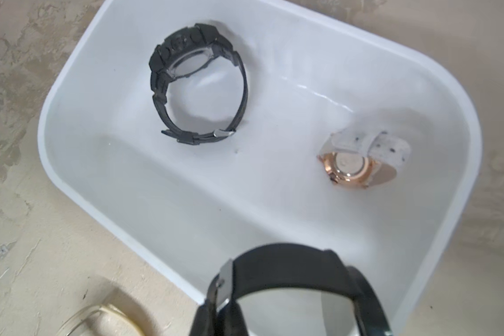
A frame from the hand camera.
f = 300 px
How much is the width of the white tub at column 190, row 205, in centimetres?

16.8 cm.

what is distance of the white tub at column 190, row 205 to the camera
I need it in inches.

9.4 in.

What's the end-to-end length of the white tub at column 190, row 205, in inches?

10.1 in.

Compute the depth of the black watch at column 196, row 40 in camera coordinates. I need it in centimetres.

21.8 cm.

